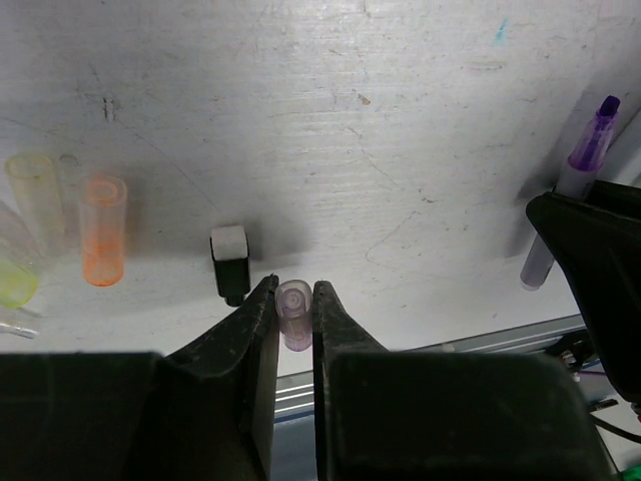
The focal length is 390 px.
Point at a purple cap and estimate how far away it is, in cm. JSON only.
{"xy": [294, 311], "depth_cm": 13.5}
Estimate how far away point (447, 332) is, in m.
0.275
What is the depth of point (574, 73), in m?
0.122
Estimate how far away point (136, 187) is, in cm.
11.6
